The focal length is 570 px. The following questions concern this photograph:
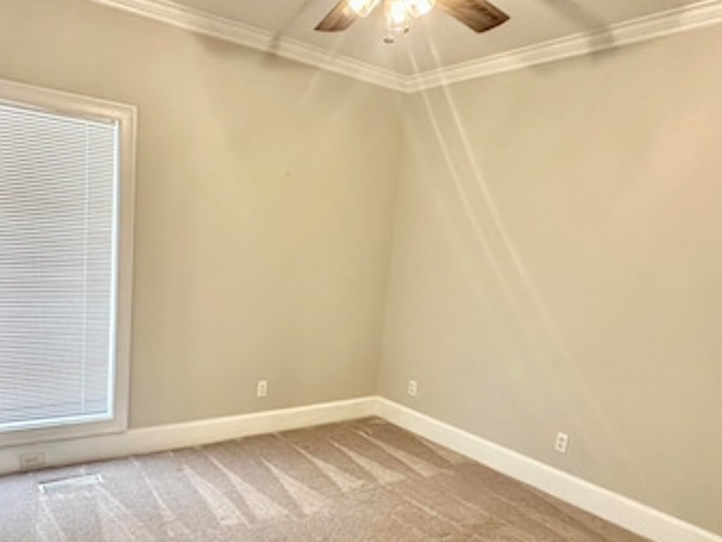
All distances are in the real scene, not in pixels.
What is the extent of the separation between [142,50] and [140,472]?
245 cm

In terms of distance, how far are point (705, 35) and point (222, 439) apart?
3596 millimetres

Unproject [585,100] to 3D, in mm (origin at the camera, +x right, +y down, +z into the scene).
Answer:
(1276, -960, 3518)

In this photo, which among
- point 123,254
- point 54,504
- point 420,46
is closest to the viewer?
point 54,504

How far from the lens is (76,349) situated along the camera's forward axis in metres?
3.20

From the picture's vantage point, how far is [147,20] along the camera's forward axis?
3.32 m

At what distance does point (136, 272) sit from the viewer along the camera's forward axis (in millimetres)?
3371

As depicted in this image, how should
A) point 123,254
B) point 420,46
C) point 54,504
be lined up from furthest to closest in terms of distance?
1. point 420,46
2. point 123,254
3. point 54,504

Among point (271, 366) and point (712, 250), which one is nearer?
point (712, 250)

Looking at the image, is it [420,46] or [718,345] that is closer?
[718,345]

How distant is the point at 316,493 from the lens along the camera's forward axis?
10.4ft

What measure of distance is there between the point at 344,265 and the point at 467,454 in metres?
1.65

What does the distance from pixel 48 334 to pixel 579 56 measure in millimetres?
3446

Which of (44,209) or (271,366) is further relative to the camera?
(271,366)

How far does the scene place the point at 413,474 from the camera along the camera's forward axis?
3570 millimetres

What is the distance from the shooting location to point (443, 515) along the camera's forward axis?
307 cm

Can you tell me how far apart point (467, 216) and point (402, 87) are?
1.19 metres

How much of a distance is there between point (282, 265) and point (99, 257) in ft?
4.10

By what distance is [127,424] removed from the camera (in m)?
3.40

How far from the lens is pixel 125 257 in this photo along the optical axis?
330 cm

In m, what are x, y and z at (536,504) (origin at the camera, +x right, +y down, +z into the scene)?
(1.02, 1.39, 3.32)

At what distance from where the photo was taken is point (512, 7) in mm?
3149

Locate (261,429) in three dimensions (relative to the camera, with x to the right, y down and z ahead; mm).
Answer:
(-747, 1170, 4015)
